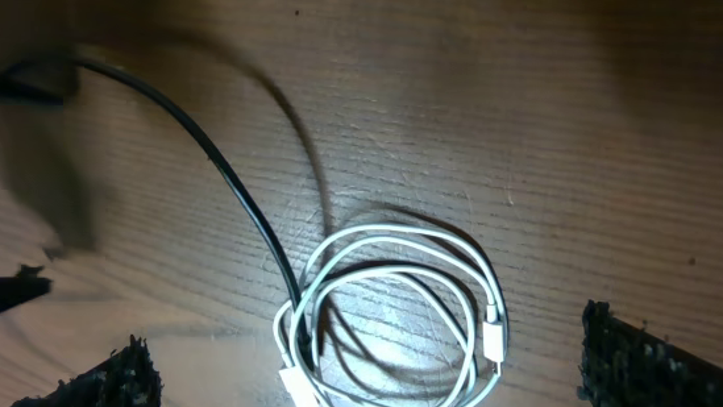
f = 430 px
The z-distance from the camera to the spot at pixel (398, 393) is 0.212 m.
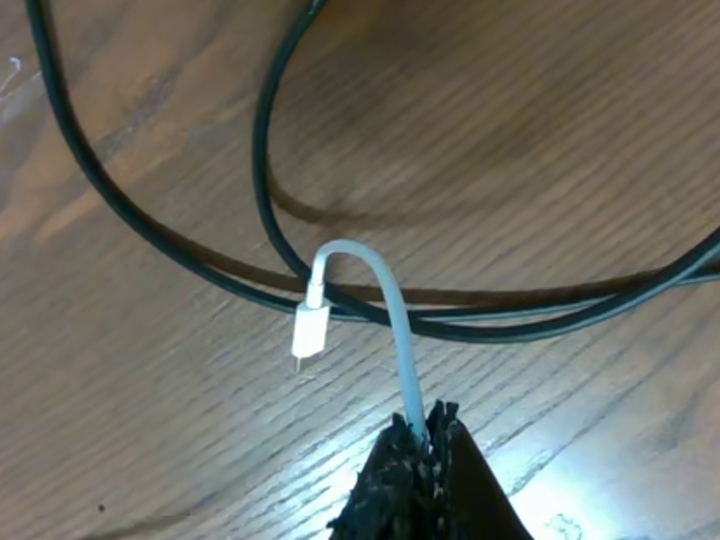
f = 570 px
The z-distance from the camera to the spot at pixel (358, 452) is 0.205 m.
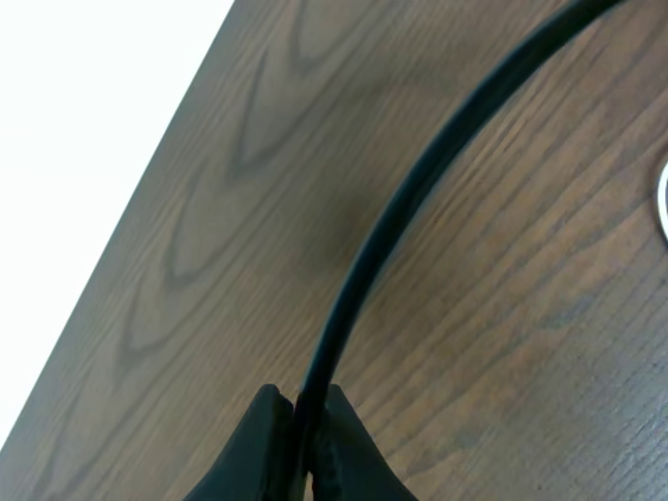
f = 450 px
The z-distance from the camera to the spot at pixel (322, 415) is 0.079 m.
